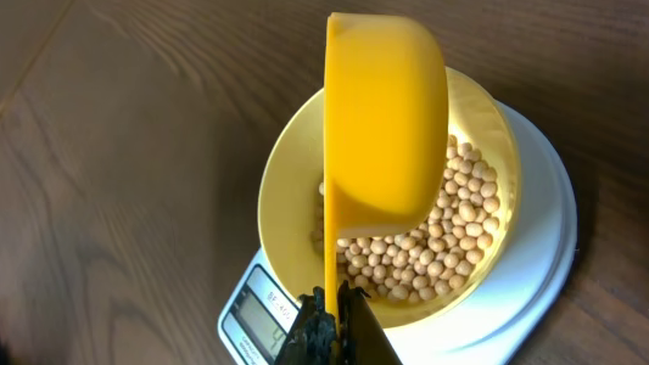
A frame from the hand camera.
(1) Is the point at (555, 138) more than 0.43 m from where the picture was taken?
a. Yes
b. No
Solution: b
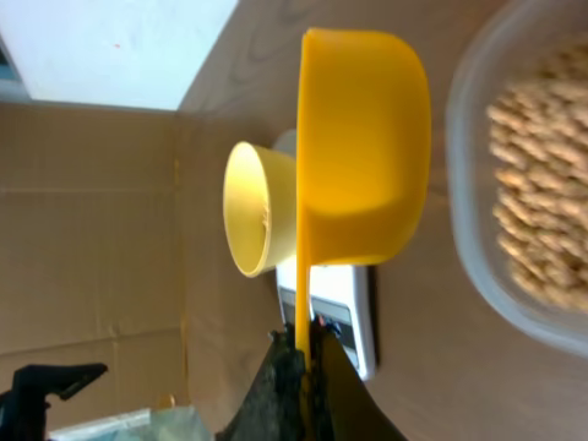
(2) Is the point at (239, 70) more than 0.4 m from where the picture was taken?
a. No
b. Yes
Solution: b
